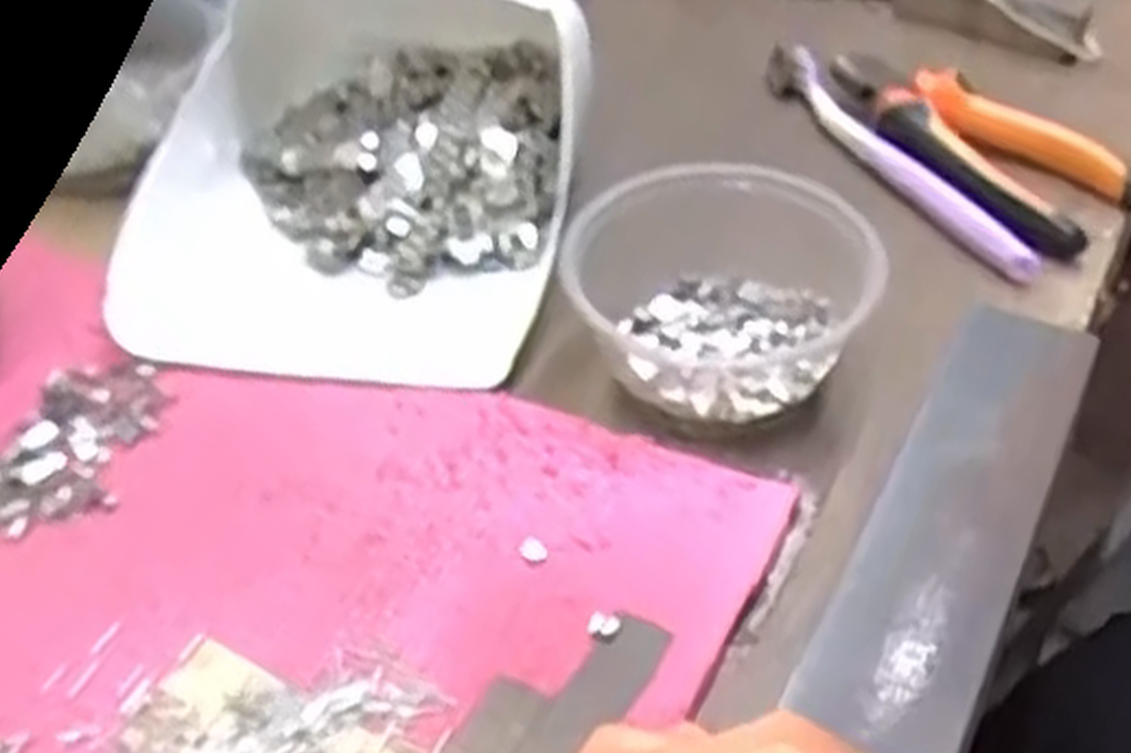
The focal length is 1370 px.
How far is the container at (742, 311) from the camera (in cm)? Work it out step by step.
Edge pixels: (559, 282), (887, 282)
Real size across the line of sight ≈ 11.4 cm
Size in pixels = 887 − 559 = 328 px
Distance = focal length × real size ÷ size in pixels = 1370 × 11.4 ÷ 328 = 47.6 cm
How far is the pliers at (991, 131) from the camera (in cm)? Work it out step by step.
Edge pixels: (836, 56), (1087, 249)
Real size across the line of sight ≈ 13.4 cm
Size in pixels = √((1087 − 836)² + (249 − 56)²) = 317 px
Distance = focal length × real size ÷ size in pixels = 1370 × 13.4 ÷ 317 = 57.9 cm
